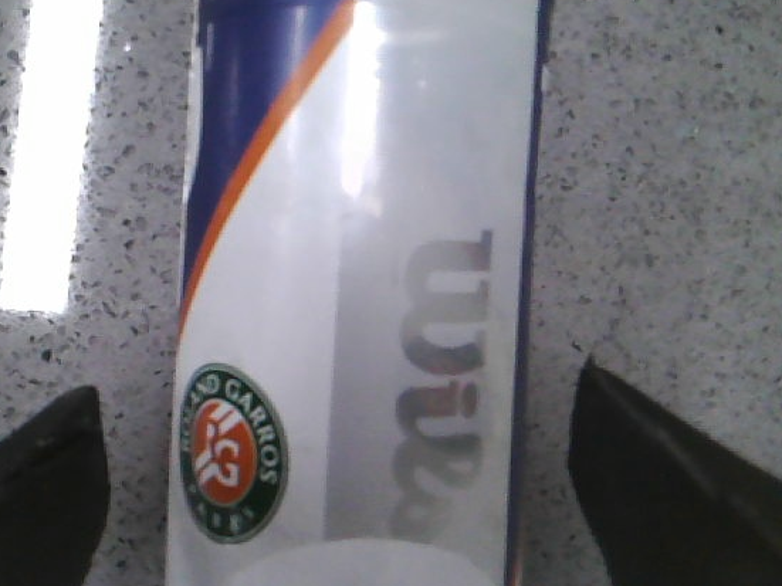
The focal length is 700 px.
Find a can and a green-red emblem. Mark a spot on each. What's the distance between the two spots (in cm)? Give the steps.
Can: at (358, 196), depth: about 9.5 cm
Green-red emblem: at (233, 453), depth: about 10.0 cm
Difference in the image plane: about 4.0 cm
Depth difference = 10.0 - 9.5 = 0.5 cm
Distance = sqrt(difference in the image plane^2 + depth difference^2) = sqrt(4.0^2 + 0.5^2) = 4.0 cm
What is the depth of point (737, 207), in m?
0.21
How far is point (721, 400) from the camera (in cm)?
20.8
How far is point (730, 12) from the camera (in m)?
0.21
